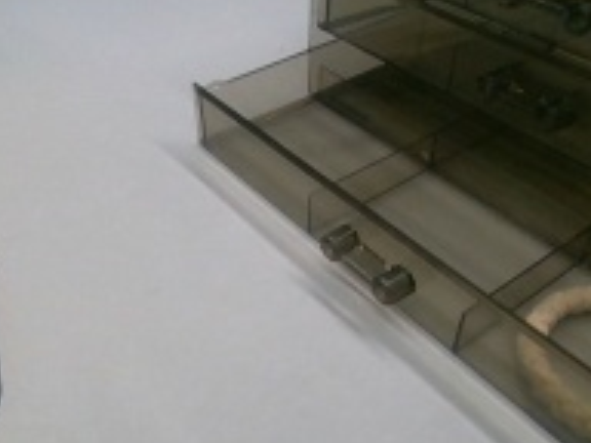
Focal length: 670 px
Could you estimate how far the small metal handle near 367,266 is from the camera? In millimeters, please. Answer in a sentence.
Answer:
The distance between the lens and the small metal handle near 367,266 is 218 millimeters.
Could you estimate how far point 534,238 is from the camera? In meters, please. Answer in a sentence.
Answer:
From where the picture was taken, point 534,238 is about 0.251 meters away.
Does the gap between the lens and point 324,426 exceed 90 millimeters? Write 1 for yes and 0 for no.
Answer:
1
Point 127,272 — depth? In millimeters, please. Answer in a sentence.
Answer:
The depth of point 127,272 is 231 millimeters.
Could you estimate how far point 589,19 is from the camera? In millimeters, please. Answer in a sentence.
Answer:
Point 589,19 appears at a camera distance of 204 millimeters.
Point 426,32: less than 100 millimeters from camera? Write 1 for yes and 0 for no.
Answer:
0
